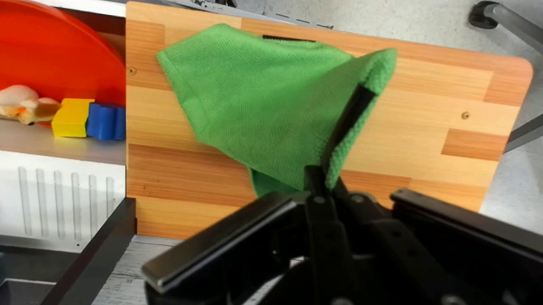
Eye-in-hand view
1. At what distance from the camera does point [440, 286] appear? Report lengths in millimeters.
72 mm
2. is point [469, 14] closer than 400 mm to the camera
no
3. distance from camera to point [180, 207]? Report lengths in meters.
0.355 m
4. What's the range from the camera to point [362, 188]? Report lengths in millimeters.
343 mm
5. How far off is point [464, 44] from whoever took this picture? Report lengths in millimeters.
856 mm
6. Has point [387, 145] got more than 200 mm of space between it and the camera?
yes
